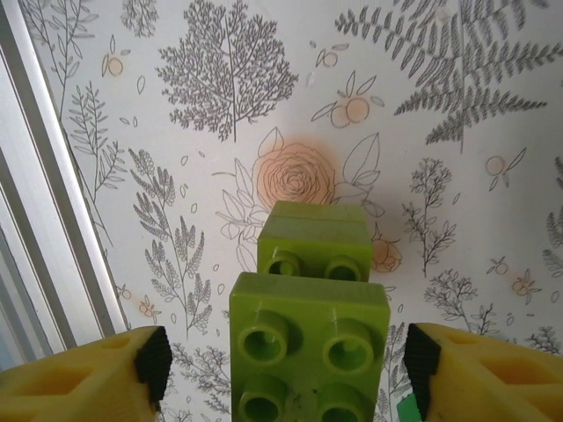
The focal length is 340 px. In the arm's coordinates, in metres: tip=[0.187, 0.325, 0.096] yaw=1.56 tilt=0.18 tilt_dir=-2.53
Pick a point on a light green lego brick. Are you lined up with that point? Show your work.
Light green lego brick: at (308, 336)
Spot straight below the gripper: (288, 341)
Offset right in the image ≈ 0.006 m
Offset up in the image ≈ 0.011 m
Image right, in the arm's axes = (cos(yaw), sin(yaw)) = (cos(1.56), sin(1.56)) = (0.011, 1.000)
Image up, in the arm's axes = (-sin(yaw), cos(yaw)) = (-1.000, 0.011)
Move = offset right × image right + offset up × image up = 0.006 × (0.011, 1.000) + 0.011 × (-1.000, 0.011) = (-0.011, 0.006) m
Goal = tip + move = (0.187, 0.325) + (-0.011, 0.006) = (0.176, 0.331) m
Length of the move = √((-0.011)² + 0.006²) = 0.013 m
Lined up (within 0.02 m)? 0.013 < 0.02, so yes
